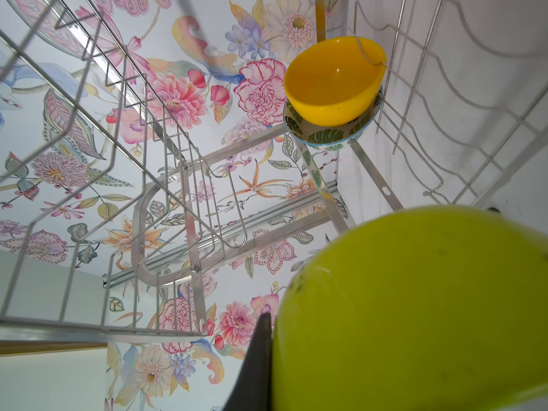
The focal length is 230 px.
The distance of the surface at 296,68 from the surface at 233,180 is about 17.9 in.
The surface at 268,344 sits 3.0 in from the camera.
In camera coordinates, the surface at 147,35 has a depth of 13.9 in.
In this photo, of the surface at 296,68 and the surface at 127,113, the more distant one is the surface at 127,113.
From where the picture was taken, the surface at 264,93 is about 19.4 in away.
From the look of it, the surface at 57,102 is 15.3 in from the camera.
